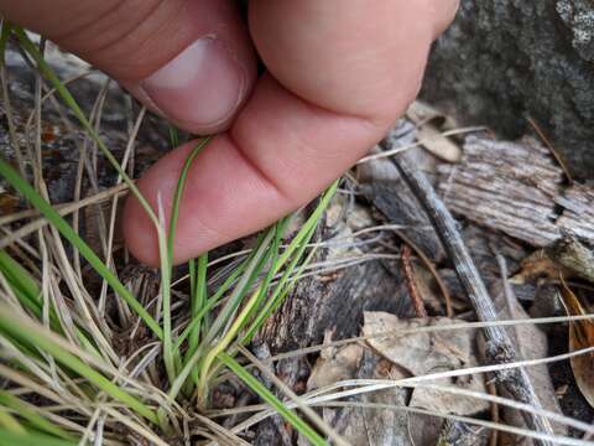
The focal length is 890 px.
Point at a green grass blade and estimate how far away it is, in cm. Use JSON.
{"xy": [168, 264], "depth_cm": 14.3}
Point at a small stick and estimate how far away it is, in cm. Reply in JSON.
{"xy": [432, 271], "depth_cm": 16.6}
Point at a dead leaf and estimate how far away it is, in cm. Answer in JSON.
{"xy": [527, 351], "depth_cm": 15.5}
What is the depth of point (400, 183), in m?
0.177
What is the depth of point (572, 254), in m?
0.159
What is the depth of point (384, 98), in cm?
14.4
